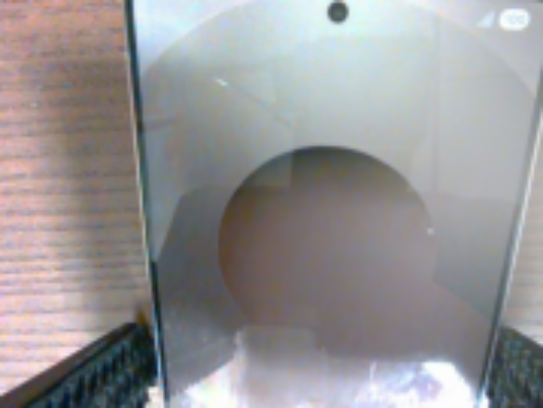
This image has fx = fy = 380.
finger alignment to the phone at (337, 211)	Right: 0.3 centimeters; up: 3.8 centimeters
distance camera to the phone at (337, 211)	7.8 centimeters
